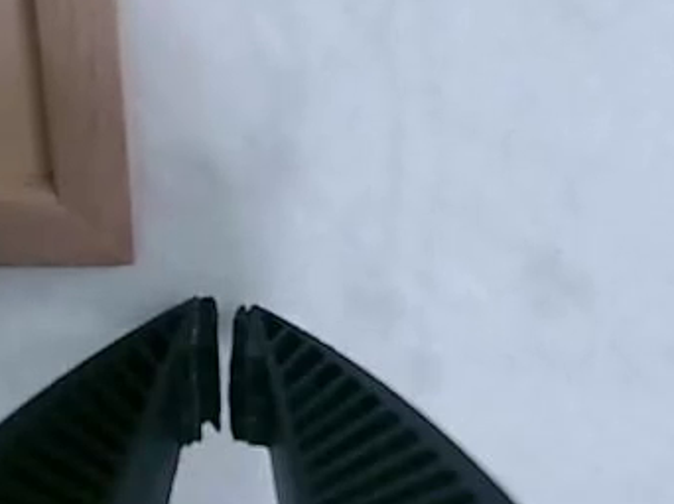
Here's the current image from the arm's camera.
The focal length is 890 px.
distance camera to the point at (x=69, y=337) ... 129 mm
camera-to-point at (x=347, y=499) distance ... 92 mm
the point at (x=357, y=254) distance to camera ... 127 mm
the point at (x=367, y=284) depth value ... 129 mm
